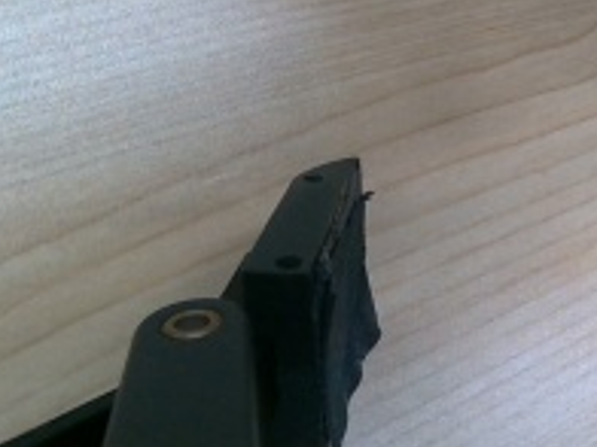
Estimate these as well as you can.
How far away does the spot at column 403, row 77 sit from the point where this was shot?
~5.5 inches
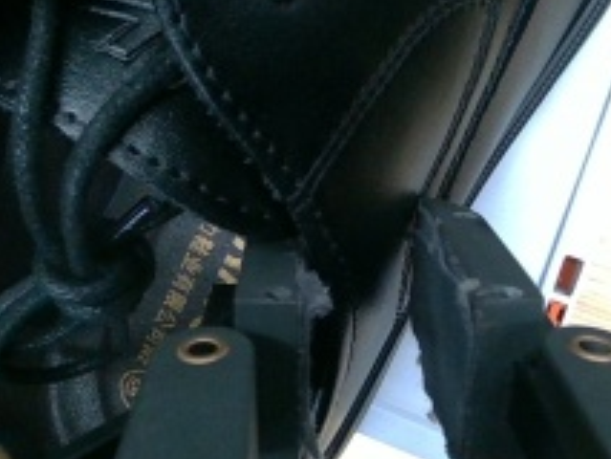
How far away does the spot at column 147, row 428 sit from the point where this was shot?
~2.4 inches
